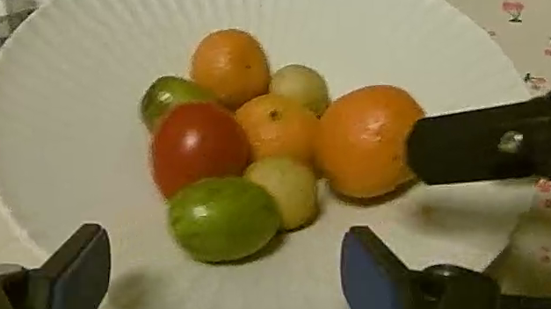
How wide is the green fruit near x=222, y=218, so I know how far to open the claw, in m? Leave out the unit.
0.035
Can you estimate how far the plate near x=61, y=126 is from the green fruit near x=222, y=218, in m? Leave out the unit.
0.083
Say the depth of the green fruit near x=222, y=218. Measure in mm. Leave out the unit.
196
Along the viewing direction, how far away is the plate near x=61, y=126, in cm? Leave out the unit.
24.5
